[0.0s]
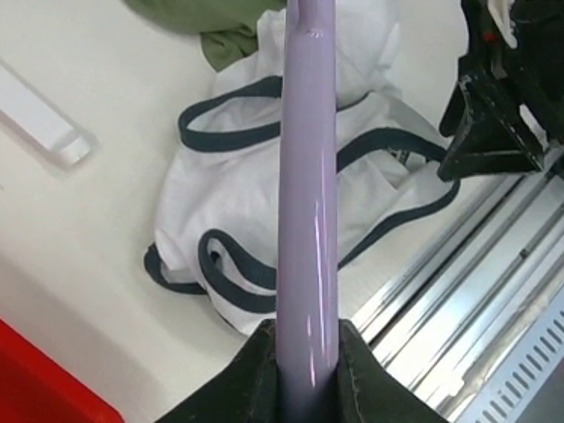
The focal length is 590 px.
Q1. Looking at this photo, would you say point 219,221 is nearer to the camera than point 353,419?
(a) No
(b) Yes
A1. a

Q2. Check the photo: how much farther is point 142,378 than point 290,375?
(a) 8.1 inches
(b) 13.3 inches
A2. b

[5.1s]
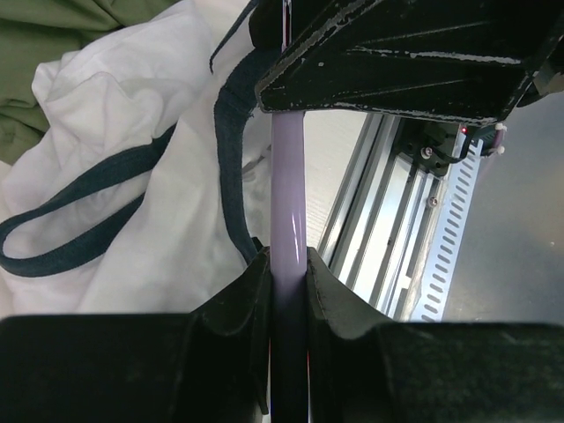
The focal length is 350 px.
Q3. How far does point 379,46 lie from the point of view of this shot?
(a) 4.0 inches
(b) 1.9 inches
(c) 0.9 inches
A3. a

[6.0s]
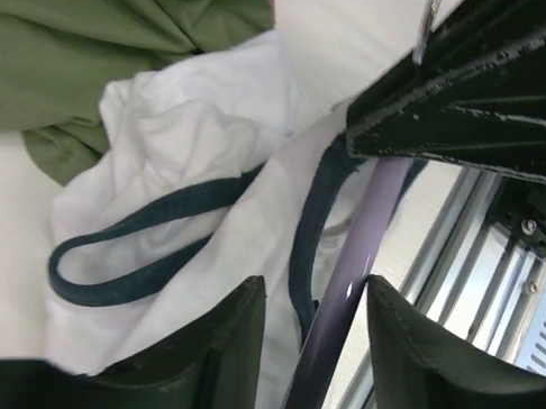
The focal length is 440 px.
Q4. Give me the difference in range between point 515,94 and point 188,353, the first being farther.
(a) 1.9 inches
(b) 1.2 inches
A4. a

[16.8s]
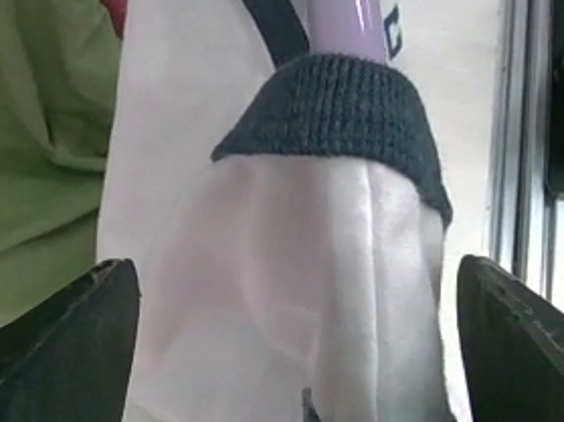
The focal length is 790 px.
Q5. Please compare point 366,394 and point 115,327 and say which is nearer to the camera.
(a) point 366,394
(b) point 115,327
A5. a

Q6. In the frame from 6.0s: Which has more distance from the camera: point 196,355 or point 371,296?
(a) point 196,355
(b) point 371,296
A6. b

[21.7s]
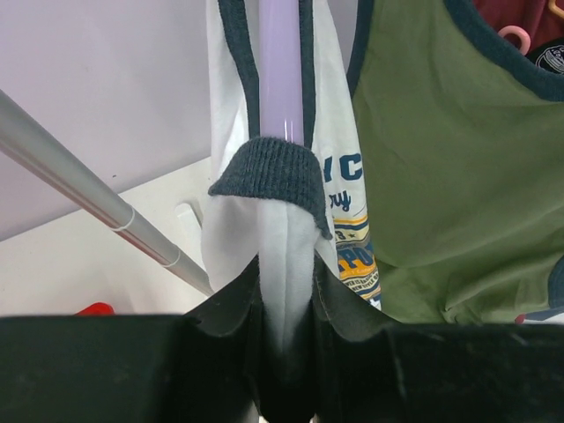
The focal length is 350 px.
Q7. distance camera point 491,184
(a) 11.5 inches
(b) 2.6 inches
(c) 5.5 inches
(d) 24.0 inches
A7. a

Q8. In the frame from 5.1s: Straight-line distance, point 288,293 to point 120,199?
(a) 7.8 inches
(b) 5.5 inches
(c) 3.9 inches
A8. b

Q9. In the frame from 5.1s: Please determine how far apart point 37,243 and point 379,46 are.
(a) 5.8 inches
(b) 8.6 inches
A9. b

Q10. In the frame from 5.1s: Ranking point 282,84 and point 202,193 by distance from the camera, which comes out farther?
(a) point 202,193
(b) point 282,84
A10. a

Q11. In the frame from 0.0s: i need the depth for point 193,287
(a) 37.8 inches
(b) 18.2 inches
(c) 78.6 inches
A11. b

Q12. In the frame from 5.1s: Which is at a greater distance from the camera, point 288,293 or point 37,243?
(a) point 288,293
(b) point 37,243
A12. b

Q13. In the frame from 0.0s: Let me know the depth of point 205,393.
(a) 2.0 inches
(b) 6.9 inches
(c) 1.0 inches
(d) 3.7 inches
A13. d

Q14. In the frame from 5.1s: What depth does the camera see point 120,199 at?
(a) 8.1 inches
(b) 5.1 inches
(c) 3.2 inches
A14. a

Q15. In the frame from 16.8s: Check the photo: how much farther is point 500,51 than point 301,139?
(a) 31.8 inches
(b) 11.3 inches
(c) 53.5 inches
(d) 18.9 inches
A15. d

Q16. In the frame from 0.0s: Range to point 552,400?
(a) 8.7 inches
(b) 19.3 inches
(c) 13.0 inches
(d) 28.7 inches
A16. b

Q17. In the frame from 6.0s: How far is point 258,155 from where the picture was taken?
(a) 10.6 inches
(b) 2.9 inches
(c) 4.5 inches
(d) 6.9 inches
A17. a

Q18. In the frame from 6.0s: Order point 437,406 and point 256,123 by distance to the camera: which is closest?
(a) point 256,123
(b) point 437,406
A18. b

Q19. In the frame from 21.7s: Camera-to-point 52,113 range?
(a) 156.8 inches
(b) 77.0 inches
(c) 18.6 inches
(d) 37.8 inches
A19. c

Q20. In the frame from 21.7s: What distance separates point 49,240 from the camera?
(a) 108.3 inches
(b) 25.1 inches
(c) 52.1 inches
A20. b

